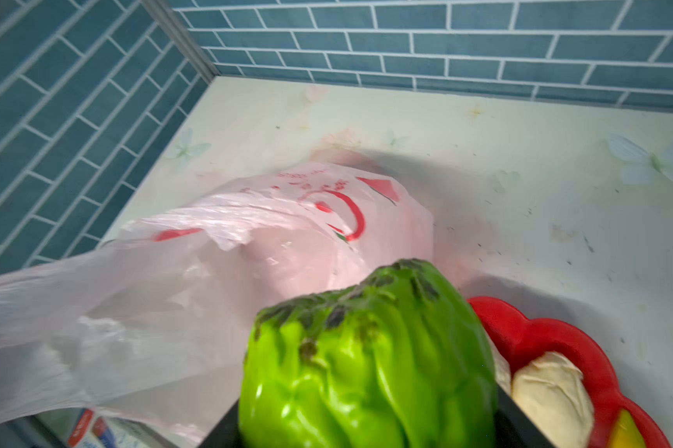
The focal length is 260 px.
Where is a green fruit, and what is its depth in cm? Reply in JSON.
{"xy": [370, 364], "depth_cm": 5.9}
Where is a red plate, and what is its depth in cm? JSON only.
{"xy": [523, 338], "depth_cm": 28.9}
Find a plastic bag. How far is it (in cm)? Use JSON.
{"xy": [119, 328], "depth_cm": 23.7}
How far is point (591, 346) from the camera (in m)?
0.260
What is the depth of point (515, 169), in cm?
41.7
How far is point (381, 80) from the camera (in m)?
0.597
